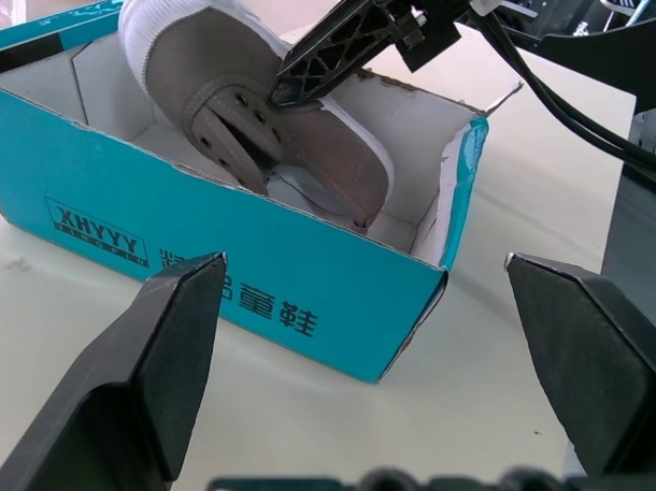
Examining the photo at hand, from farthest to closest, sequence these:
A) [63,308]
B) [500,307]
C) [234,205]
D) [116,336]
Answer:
[500,307]
[63,308]
[234,205]
[116,336]

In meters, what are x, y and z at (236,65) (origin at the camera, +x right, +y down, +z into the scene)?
(-0.044, -0.087, 0.203)

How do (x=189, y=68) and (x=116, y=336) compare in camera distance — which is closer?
(x=116, y=336)

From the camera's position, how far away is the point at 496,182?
350 millimetres

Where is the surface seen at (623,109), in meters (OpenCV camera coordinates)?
(0.369, -0.171, 0.521)

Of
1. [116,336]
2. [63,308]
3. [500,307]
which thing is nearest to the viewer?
[116,336]

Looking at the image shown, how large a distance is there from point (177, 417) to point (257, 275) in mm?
103

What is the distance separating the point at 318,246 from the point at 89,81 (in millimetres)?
182

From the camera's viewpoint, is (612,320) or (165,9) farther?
(165,9)

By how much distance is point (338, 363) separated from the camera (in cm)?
19.3

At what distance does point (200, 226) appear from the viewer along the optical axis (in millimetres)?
166

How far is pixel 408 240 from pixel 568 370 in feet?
0.632

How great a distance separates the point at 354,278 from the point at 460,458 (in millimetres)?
95

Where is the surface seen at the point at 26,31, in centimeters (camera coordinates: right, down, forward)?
(-14.3, -10.2, 20.1)

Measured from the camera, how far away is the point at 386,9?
18.1cm

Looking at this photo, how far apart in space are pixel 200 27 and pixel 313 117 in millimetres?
65

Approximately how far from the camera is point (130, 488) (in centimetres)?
6.4

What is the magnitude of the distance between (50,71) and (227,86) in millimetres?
93

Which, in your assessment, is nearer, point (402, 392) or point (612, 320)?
point (612, 320)

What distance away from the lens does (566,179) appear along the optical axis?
0.375 meters

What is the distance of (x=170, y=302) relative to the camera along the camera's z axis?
0.072 meters

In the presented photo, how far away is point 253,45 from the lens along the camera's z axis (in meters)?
0.200

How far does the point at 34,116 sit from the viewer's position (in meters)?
0.160
